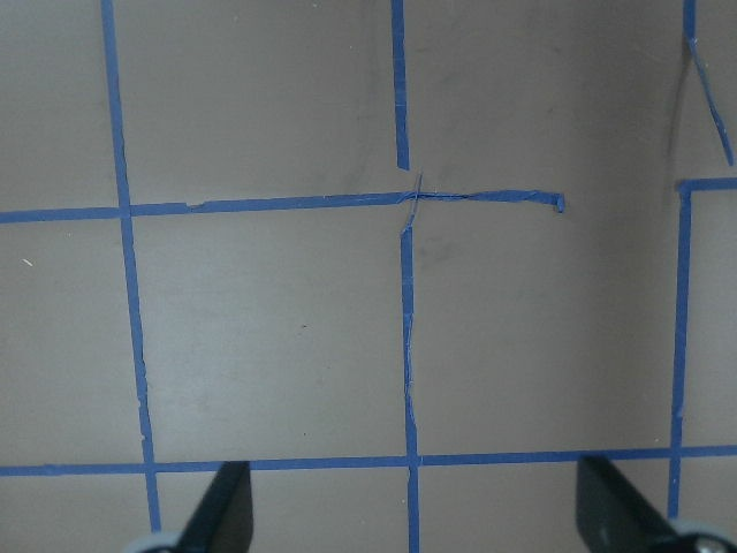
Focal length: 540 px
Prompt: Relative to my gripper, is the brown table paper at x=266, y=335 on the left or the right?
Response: left

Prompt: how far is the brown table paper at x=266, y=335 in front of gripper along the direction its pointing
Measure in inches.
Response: 12.5

